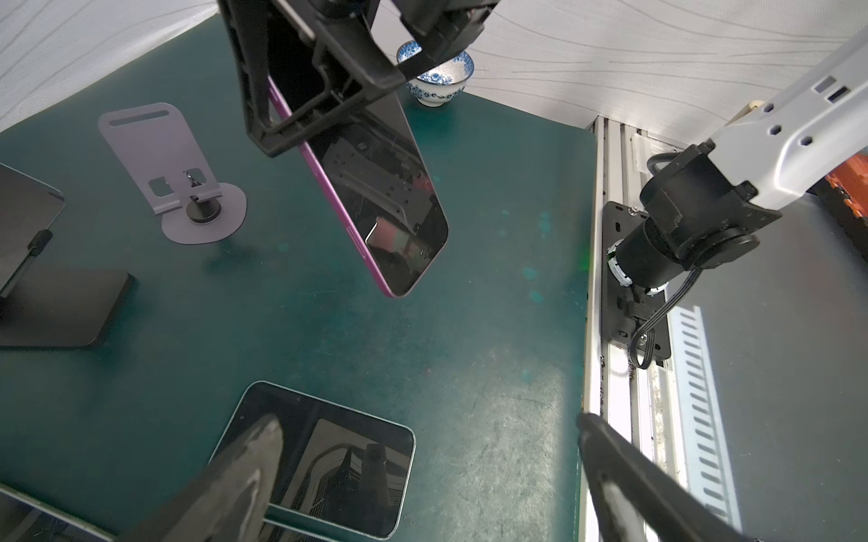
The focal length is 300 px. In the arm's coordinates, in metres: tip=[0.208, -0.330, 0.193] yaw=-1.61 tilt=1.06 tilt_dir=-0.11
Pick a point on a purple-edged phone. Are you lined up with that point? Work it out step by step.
Purple-edged phone: at (363, 159)
Where the gripper would land if it went straight down: (400, 462)
Gap right in the picture ≈ -0.032 m
Gap up in the picture ≈ 0.117 m
Picture right, in the arm's axes = (cos(yaw), sin(yaw)) = (cos(-1.61), sin(-1.61)) = (-0.039, -0.999)
Picture up, in the arm's axes = (-sin(yaw), cos(yaw)) = (0.999, -0.039)
Move = gap right * picture right + gap up * picture up = -0.032 * (-0.039, -0.999) + 0.117 * (0.999, -0.039) = (0.118, 0.027) m
Goal = tip + move = (0.208, -0.330) + (0.118, 0.027) = (0.326, -0.303) m
Length of the move = sqrt(0.118^2 + 0.027^2) = 0.121 m
Lined up (within 0.02 m)? 0.121 >= 0.02, so no
